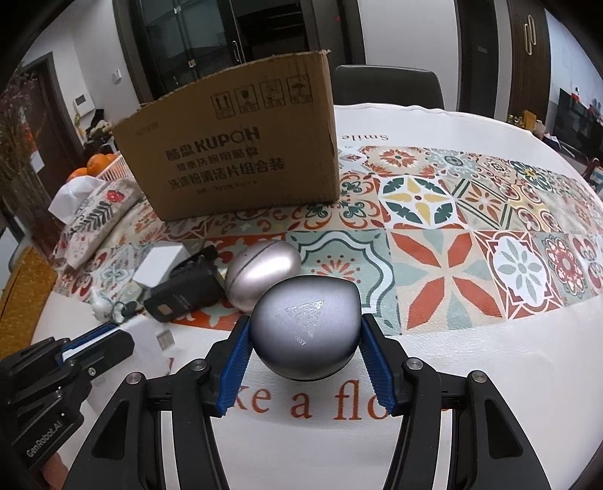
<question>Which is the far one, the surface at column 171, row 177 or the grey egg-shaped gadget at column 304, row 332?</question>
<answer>That's the surface at column 171, row 177.</answer>
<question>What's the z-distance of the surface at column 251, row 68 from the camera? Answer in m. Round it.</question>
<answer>0.13 m or so.</answer>
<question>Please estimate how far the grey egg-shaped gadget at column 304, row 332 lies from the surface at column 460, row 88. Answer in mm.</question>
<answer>It comes to 3947 mm.</answer>
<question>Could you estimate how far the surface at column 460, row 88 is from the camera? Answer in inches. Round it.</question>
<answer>About 83 in.</answer>
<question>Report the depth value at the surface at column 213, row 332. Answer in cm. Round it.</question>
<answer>16 cm from the camera.</answer>
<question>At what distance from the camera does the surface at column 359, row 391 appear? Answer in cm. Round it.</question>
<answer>12 cm.</answer>
